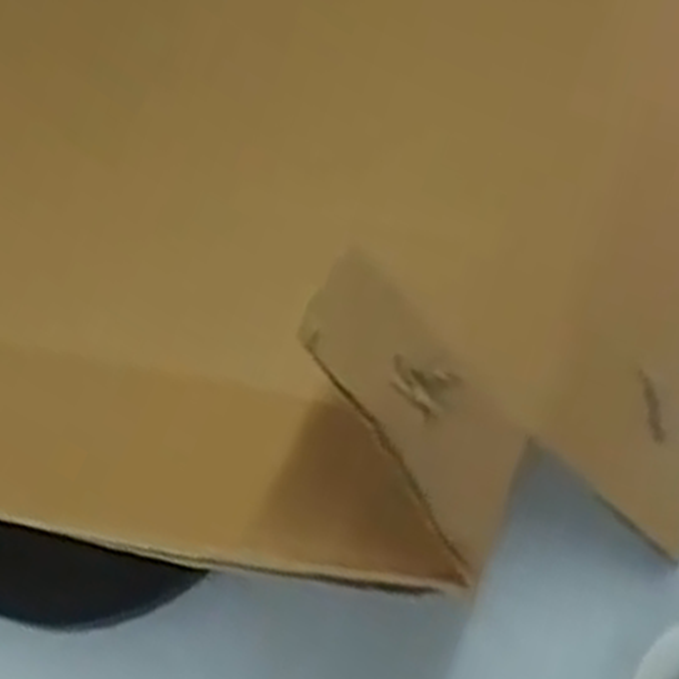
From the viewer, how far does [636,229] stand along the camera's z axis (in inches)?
17.99

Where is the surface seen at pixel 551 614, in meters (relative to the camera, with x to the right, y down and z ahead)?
(0.046, 0.059, 0.271)

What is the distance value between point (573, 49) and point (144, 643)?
9.90 inches

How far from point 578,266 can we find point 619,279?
0.65 inches

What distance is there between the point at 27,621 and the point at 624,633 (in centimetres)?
13.1

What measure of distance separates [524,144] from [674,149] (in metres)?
0.053

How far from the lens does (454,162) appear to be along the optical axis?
452 millimetres

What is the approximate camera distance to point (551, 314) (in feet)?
1.607

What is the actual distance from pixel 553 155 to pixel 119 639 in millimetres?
255

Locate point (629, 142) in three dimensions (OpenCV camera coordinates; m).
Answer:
(0.104, -0.071, 0.435)

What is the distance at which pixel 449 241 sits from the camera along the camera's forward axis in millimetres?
478

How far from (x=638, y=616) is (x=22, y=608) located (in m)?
0.136

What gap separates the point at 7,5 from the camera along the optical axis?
0.361 metres

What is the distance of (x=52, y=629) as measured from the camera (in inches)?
10.78

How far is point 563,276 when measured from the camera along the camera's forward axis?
480 millimetres

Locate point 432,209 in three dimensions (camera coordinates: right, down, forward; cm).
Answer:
(3.6, -5.0, 46.2)

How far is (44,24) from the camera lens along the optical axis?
0.356m

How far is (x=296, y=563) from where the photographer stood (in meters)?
0.216
